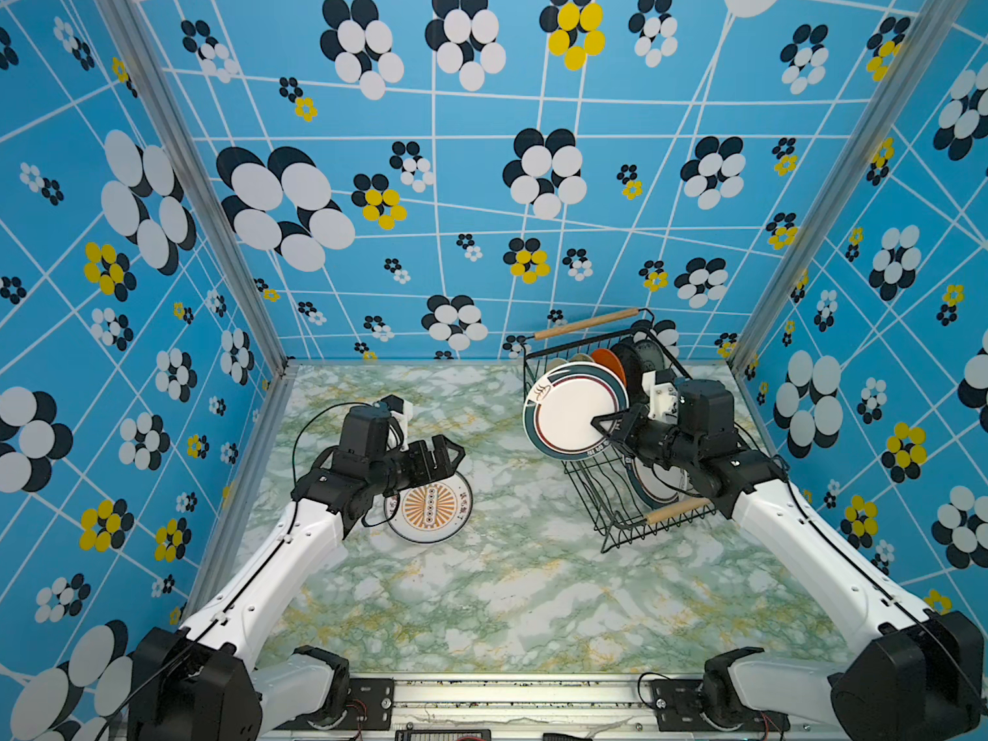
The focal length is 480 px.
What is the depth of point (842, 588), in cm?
44.8
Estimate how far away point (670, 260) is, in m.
1.043
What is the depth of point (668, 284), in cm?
109.6
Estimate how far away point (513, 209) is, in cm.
95.8
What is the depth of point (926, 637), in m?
0.403
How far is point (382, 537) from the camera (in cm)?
93.3
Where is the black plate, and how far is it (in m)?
(627, 353), 1.039 m
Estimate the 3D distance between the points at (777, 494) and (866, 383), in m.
0.503
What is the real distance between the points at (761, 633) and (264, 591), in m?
0.807
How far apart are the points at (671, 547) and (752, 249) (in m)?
0.651
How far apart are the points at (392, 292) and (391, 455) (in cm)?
51.8
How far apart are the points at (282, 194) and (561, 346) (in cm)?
64.2
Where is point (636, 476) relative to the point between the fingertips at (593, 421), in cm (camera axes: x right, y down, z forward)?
13.5, 12.0, 19.1
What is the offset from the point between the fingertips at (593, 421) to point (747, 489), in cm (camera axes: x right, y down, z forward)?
11.4, 6.9, -25.4
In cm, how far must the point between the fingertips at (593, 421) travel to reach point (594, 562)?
28.9
